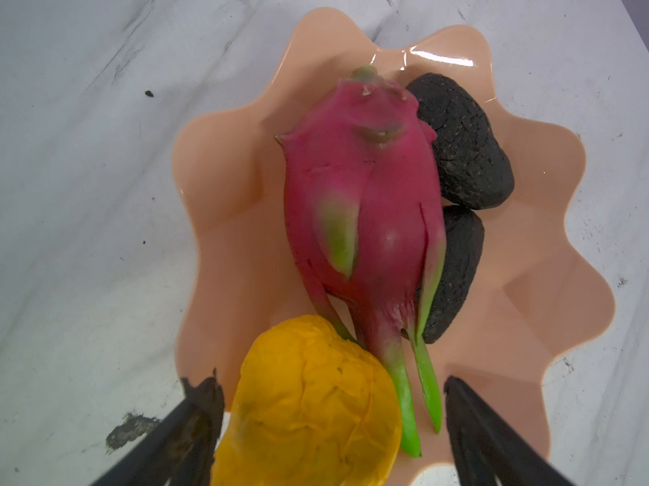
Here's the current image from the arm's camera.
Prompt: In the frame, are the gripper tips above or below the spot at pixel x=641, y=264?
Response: below

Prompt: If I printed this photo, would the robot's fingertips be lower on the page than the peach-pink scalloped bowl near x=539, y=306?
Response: yes

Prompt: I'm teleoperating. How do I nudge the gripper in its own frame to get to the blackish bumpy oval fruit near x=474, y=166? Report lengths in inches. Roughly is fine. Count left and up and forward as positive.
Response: [-3, 2, 4]

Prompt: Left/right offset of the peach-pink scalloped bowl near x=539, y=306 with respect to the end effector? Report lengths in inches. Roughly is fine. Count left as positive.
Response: -5

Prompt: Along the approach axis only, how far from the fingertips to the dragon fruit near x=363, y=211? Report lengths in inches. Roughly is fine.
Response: 2

